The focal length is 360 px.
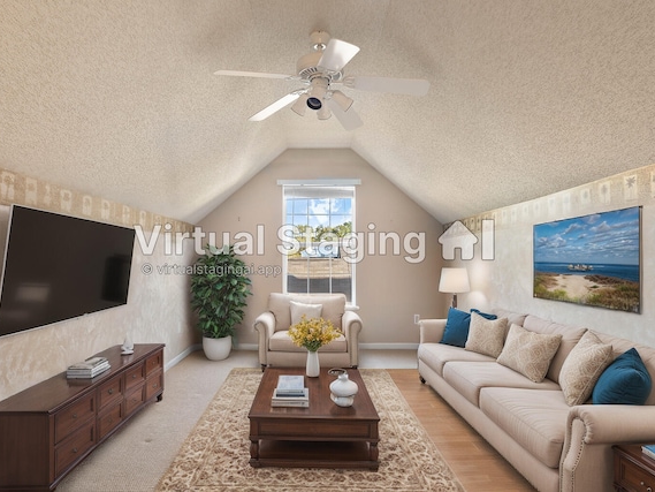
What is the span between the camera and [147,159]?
316 centimetres

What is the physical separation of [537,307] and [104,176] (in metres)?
4.08

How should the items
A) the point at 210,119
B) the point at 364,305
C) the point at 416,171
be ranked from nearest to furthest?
1. the point at 210,119
2. the point at 416,171
3. the point at 364,305

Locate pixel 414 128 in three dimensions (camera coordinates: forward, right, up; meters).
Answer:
(3.65, 0.87, 1.17)

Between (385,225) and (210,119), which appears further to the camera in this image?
(385,225)

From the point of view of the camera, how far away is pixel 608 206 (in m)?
2.73

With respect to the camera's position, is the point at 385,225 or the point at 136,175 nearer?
the point at 136,175

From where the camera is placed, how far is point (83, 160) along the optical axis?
2.60 meters

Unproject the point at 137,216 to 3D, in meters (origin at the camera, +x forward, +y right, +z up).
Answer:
(3.86, -2.06, 0.32)

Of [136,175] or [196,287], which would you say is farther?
[196,287]

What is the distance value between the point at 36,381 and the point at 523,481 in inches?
130

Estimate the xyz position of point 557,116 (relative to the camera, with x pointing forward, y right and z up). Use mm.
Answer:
(2414, 1498, 841)

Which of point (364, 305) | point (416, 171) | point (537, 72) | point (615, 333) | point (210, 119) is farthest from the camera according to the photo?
point (364, 305)

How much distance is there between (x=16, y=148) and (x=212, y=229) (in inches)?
137

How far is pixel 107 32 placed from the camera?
186 centimetres

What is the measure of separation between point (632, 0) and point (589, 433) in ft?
6.50

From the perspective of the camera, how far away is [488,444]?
2855 millimetres

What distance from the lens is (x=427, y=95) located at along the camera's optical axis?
9.99 ft

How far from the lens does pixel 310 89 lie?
7.87 ft

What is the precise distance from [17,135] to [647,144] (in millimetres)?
3702

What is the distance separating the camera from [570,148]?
262cm

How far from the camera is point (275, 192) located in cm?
561

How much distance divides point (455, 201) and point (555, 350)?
2.27 meters
